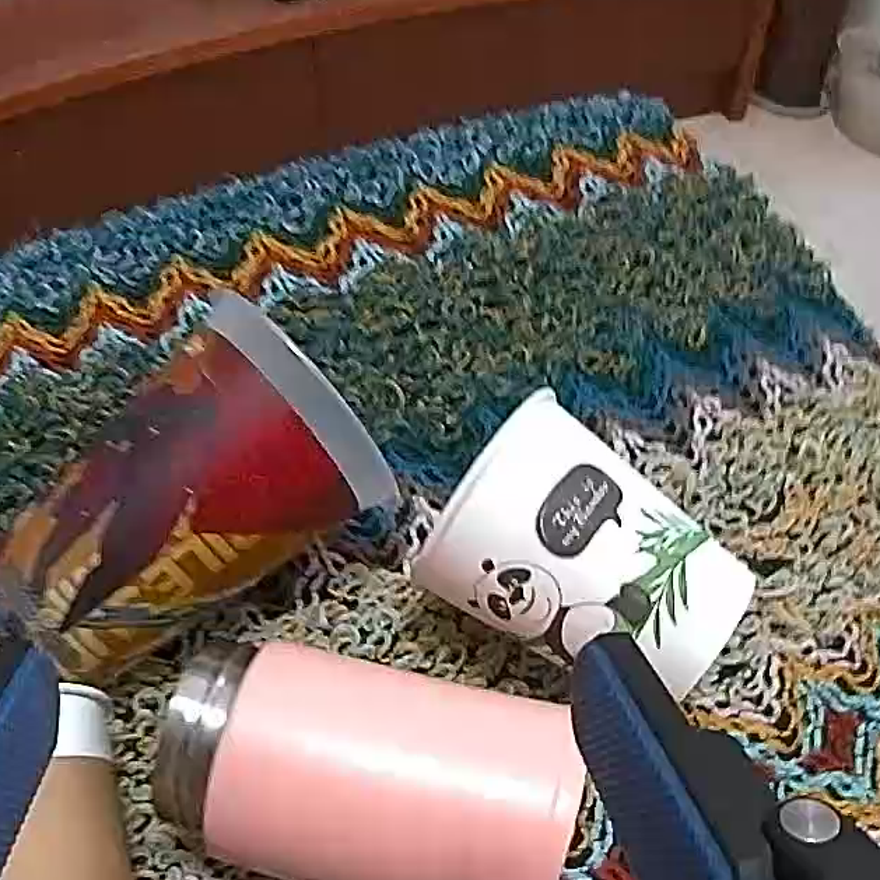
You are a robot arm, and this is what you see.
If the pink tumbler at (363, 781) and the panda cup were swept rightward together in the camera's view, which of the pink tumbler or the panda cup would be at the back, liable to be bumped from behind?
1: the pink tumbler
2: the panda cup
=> 1
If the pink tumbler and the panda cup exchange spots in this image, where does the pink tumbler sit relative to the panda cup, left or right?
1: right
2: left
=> 1
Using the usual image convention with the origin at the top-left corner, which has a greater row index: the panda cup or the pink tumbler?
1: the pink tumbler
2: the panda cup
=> 1
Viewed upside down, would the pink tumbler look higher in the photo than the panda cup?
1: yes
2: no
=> 1
